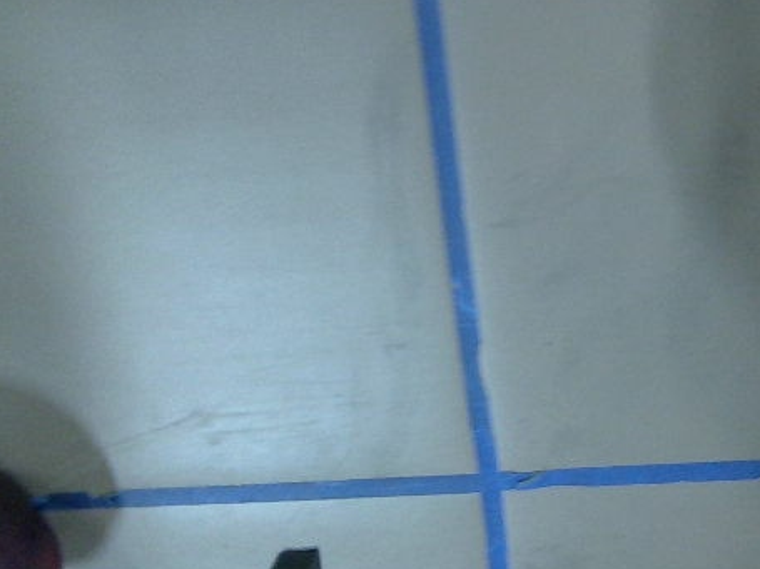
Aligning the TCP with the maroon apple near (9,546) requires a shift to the left.
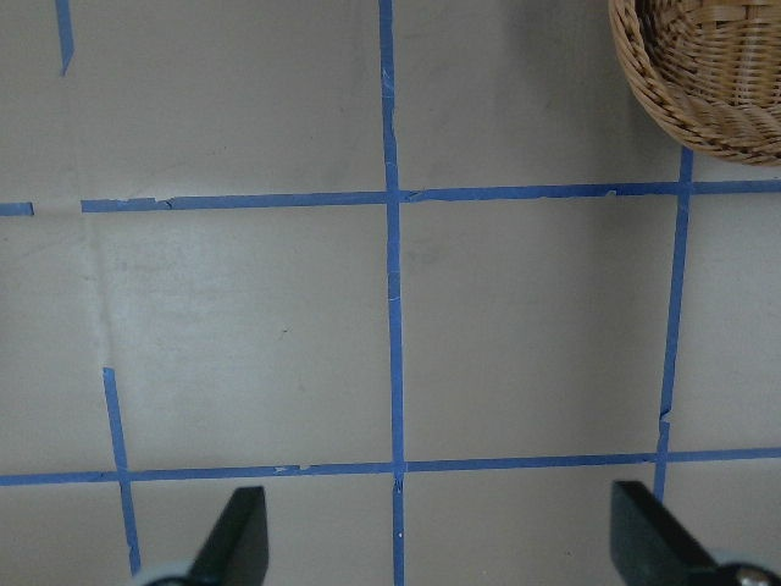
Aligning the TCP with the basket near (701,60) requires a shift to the right.
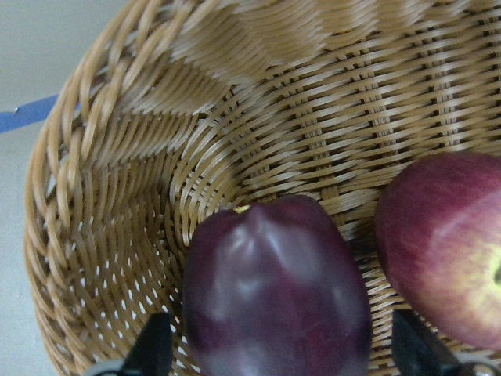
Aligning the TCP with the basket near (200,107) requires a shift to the left.
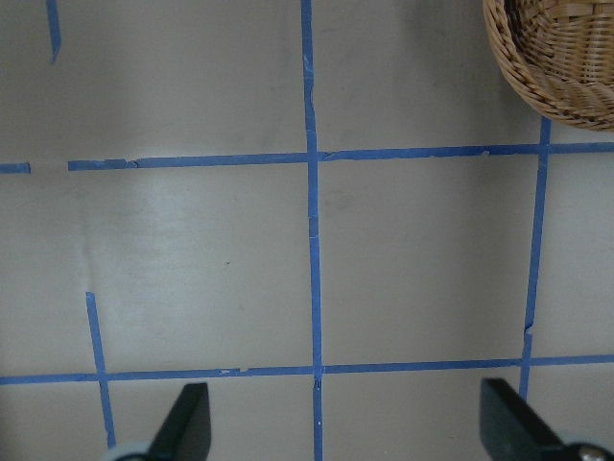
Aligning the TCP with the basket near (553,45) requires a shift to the right.
